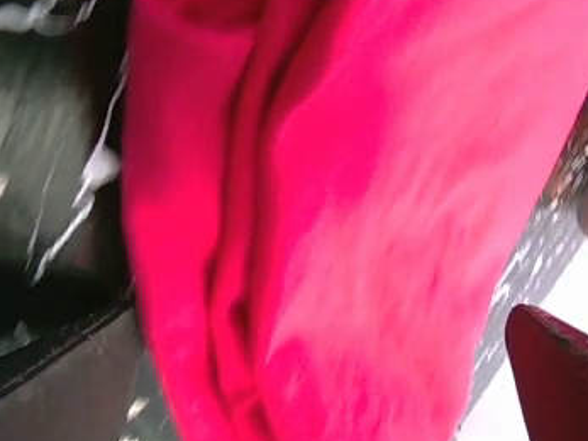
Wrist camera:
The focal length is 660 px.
the surface at (72,89) depth estimate: 11 centimeters
the surface at (322,41) z distance from camera: 12 centimeters
measured depth of the surface at (73,375): 11 centimeters
the surface at (512,282) depth: 50 centimeters
the surface at (73,375) to the surface at (70,117) dist: 4 centimeters
